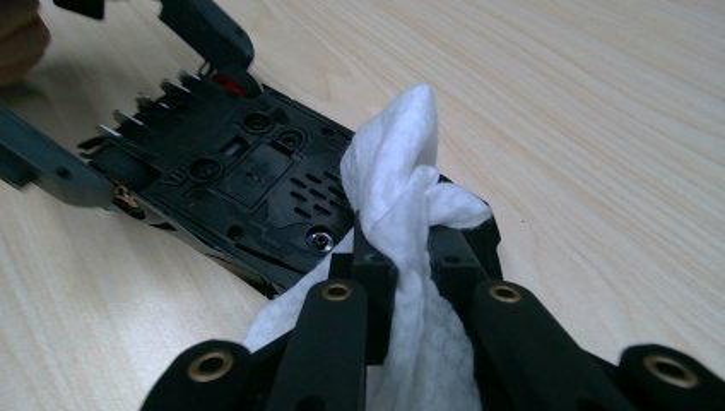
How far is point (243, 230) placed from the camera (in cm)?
10.4

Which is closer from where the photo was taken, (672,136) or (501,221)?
(501,221)

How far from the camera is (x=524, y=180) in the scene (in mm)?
167

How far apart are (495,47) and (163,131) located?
0.625ft

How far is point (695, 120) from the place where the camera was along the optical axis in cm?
19.1

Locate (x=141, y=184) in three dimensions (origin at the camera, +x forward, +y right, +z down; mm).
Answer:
(128, -77, -7)

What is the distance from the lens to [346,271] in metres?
0.083

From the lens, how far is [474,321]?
6.6 centimetres

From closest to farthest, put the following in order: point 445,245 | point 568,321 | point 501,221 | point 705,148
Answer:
point 445,245
point 568,321
point 501,221
point 705,148

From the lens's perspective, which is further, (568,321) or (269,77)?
(269,77)

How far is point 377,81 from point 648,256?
150mm

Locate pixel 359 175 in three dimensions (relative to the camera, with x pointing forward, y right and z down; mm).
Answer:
(98, -1, -8)

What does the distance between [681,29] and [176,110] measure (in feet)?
0.991

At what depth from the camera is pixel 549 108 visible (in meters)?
0.195

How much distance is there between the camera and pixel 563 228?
6.06 inches

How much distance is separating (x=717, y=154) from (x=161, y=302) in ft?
0.834

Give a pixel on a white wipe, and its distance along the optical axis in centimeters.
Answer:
(394,161), 9.1 centimeters

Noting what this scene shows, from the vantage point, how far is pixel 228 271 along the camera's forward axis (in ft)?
0.464
